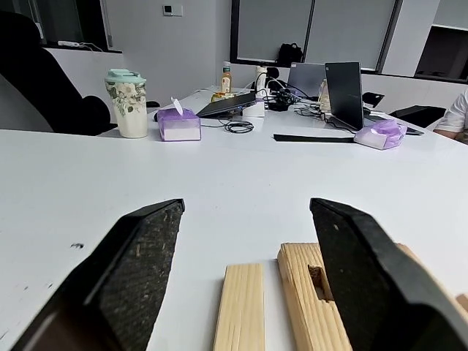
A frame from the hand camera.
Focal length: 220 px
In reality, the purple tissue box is 72 mm wide.
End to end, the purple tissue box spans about 103 mm.
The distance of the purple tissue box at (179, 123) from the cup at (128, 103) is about 121 mm.
